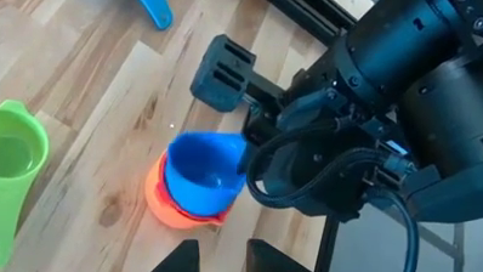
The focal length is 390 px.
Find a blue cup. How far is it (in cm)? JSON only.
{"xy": [200, 180], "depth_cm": 33.4}
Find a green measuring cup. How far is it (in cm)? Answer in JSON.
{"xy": [3, 137], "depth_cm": 35.3}
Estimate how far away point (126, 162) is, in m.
0.410
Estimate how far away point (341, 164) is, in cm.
23.4
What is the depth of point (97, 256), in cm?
37.0
